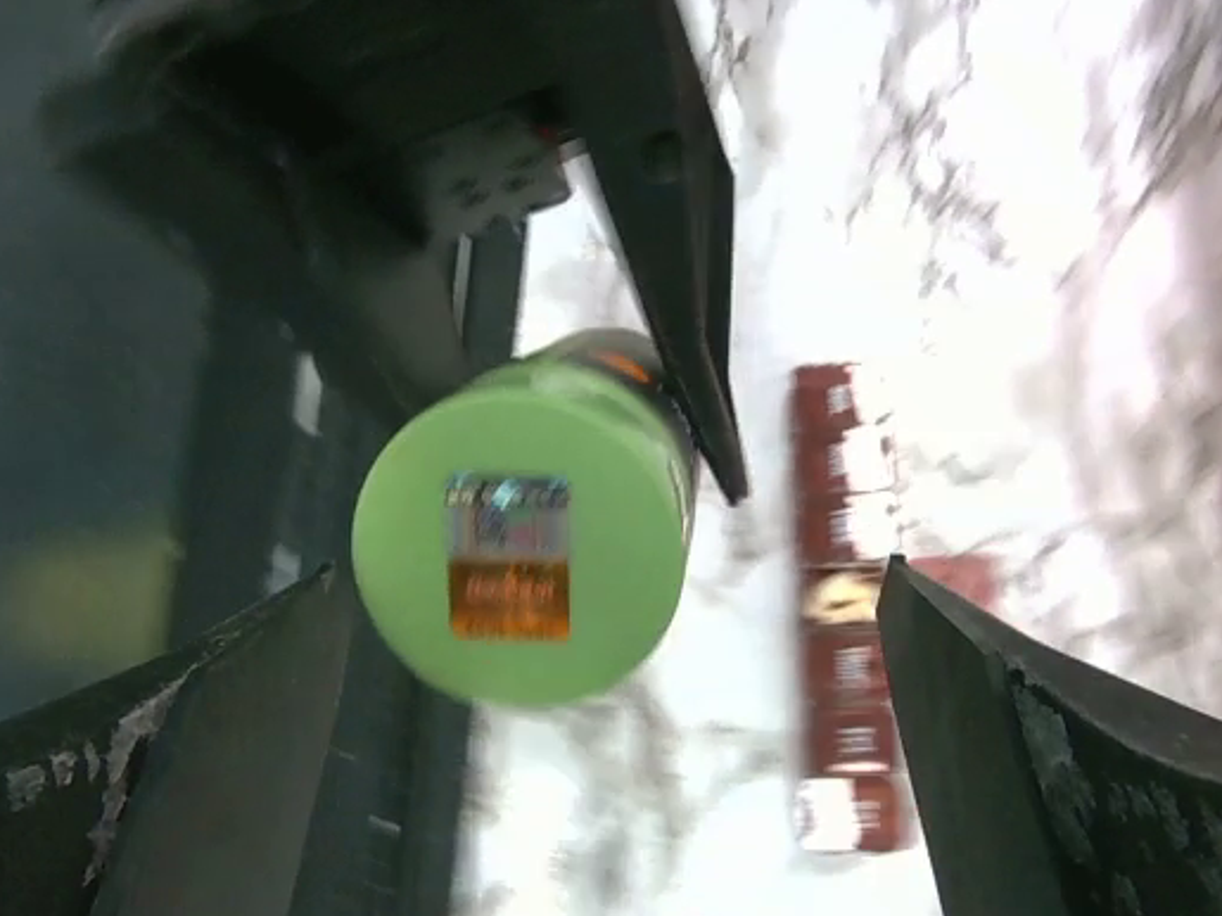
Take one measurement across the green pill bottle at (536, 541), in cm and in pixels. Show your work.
Physical size ≈ 4.9 cm
Opposite edges: (469, 384), (600, 689)
Apparent size = √((600 - 469)² + (689 - 384)²) = 332 px
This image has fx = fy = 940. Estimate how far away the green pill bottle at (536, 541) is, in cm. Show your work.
Distance = focal length · physical size / apparent size = 940 · 4.9 / 332 = 13.9 cm
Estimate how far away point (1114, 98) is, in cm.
43.6
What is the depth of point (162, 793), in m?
0.093
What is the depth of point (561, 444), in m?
0.131
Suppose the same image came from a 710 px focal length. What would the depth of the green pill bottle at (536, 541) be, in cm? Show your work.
Distance = focal length · physical size / apparent size = 710 · 4.9 / 332 = 10.5 cm
